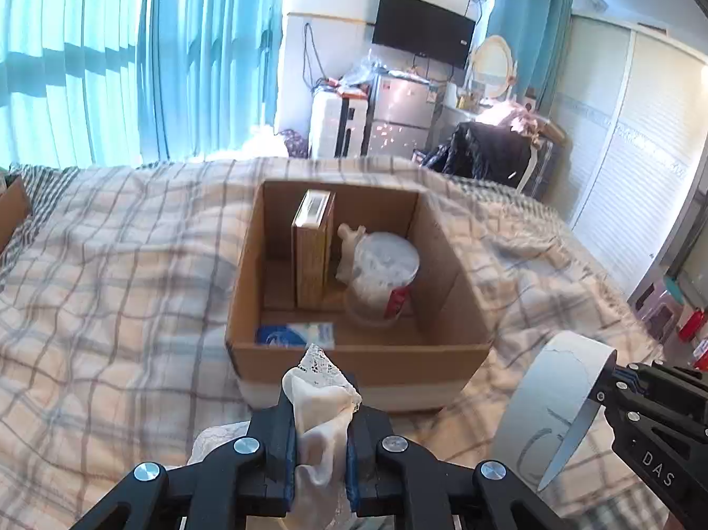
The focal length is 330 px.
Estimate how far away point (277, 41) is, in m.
1.650
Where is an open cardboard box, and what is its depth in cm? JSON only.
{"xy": [450, 283], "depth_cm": 28.1}
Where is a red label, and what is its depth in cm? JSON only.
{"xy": [396, 301], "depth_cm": 29.8}
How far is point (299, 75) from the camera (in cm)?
177.8
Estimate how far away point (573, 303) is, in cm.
31.7
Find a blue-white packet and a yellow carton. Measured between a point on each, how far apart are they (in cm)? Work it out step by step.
Blue-white packet: at (297, 334), depth ≈ 30.3 cm
Yellow carton: at (312, 252), depth ≈ 30.2 cm
Offset across the image ≈ 7.8 cm
Depth offset = 30.3 − 30.2 = 0.1 cm
Total distance = √(offset across the image² + depth offset²) = √(7.8² + 0.1²) = 7.8 cm
